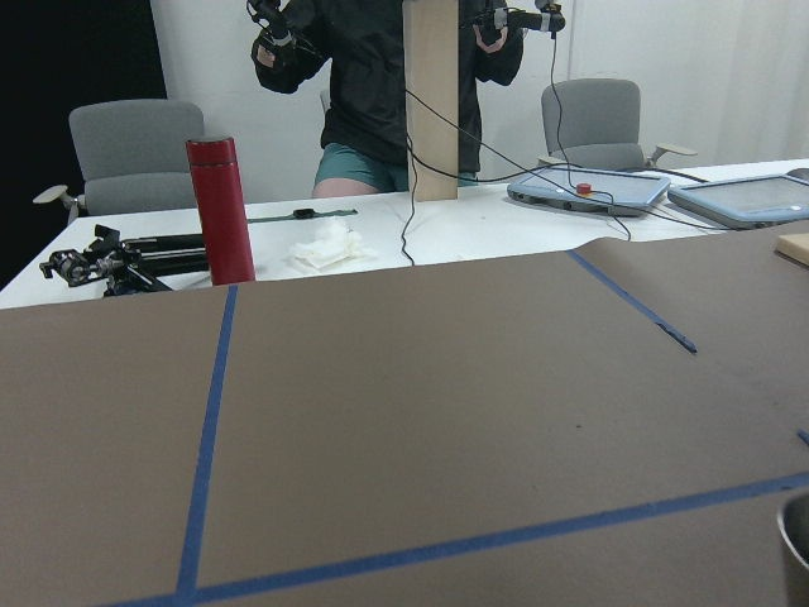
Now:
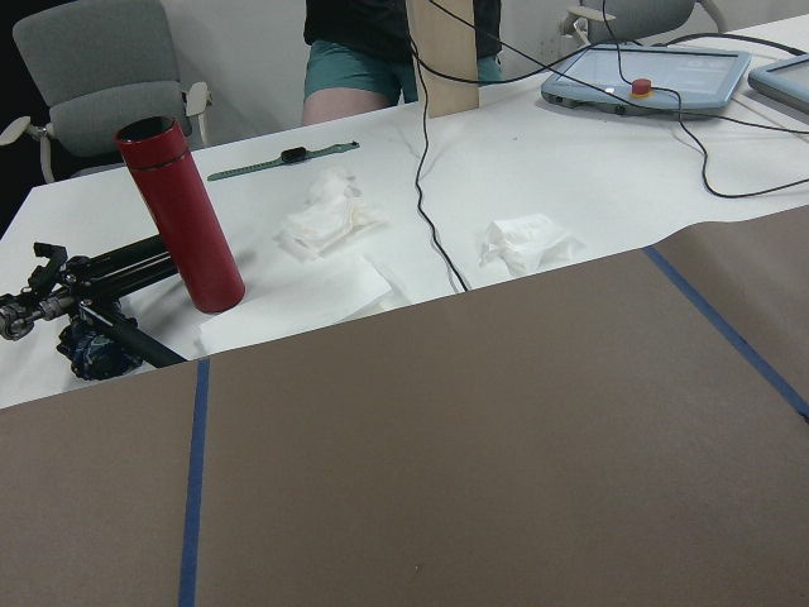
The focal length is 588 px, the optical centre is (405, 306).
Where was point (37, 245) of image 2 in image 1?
[97, 227]
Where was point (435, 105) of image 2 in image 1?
[422, 192]
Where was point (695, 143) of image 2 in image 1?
[623, 229]
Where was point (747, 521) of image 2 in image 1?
[611, 367]
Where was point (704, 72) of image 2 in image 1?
[633, 186]
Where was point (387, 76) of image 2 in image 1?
[384, 176]
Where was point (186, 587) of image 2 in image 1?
[215, 383]
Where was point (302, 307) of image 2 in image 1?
hidden
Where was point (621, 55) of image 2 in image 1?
[571, 172]
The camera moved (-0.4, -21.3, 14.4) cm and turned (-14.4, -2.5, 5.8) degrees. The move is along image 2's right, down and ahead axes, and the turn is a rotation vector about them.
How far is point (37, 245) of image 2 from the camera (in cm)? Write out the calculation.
In image 1: (97, 227)
Lens distortion: small
Corrected for the turn = (97, 227) rotated by (14.4, 2.5, -5.8) degrees = (97, 104)
Disparity in y = 104 - 245 = -141 px
Pixels from centre = 104 - 306 = -202 px
Depth = (focal length · move down - pixels from centre · move ahead) / disparity = (588 · (-21.3) - (-202) · 14.4) / (-141) = (-12524.4 - (-2908.8)) / (-141) = -9615.6 / (-141) = 68.2 cm
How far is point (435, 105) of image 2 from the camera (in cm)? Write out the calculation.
In image 1: (422, 192)
Lens distortion: small
Corrected for the turn = (422, 192) rotated by (14.4, 2.5, -5.8) degrees = (430, 24)
Disparity in y = 24 - 105 = -81 px
Pixels from centre = 24 - 306 = -282 px
Depth = (focal length · move down - pixels from centre · move ahead) / disparity = (588 · (-21.3) - (-282) · 14.4) / (-81) = (-12524.4 - (-4060.8)) / (-81) = -8463.6 / (-81) = 104.5 cm
